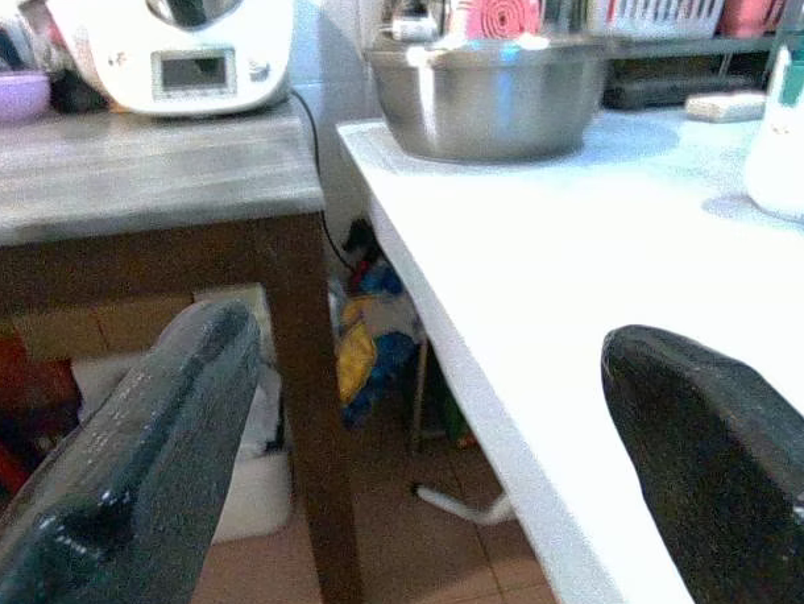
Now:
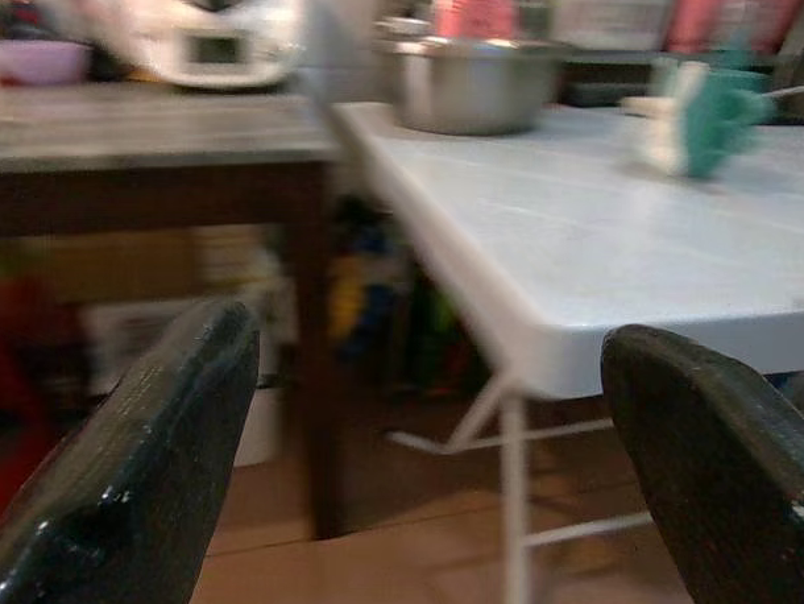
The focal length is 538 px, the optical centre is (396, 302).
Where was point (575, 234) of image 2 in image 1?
hidden
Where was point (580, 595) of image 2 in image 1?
out of view
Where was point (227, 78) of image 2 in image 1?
[210, 103]
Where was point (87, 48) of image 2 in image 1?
[55, 78]
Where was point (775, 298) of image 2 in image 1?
out of view
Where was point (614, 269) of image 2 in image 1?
hidden
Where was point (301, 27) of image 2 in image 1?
[295, 36]
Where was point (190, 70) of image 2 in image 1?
[169, 97]
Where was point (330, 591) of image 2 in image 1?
out of view
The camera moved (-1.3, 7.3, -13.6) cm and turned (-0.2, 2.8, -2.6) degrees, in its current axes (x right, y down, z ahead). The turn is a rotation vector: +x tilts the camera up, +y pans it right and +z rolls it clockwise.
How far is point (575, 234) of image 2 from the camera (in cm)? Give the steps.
Match in image 1: hidden, so can't triangulate
Depth ≈ 37.8 cm
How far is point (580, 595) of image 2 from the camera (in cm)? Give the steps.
Match in image 1: out of view, so can't triangulate
Depth ≈ 86.7 cm
